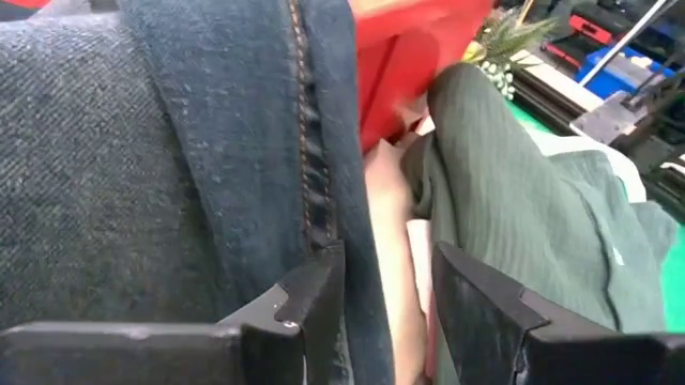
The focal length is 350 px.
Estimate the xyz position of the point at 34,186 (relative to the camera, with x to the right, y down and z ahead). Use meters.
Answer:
(-0.075, -0.002, 0.083)

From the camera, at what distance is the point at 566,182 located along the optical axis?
251 millimetres

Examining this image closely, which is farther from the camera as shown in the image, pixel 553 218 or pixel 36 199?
pixel 553 218

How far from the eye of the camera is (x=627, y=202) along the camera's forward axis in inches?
10.89

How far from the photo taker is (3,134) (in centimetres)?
8.0

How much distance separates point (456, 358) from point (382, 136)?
0.21 metres

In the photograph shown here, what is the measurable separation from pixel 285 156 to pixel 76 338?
7.7 cm

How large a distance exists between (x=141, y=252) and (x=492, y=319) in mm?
91

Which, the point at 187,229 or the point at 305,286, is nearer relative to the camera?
the point at 305,286

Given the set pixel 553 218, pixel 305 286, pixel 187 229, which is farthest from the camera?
pixel 553 218

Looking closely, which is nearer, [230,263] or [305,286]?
[305,286]

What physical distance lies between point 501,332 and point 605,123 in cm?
48.1

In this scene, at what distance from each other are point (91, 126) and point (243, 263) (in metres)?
0.05

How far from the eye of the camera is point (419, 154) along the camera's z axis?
0.26 meters

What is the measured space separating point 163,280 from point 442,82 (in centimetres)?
23.2

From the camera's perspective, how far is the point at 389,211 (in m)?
0.24

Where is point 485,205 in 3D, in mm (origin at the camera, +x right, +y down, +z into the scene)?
(83, 6, 205)

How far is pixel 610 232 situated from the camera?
0.787 ft

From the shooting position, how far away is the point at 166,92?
9.4 centimetres

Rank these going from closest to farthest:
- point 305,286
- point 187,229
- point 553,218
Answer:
point 305,286 < point 187,229 < point 553,218

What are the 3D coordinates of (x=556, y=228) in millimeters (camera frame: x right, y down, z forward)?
(130, 20, 213)

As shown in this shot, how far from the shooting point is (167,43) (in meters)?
0.09

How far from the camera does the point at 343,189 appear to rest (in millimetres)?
108
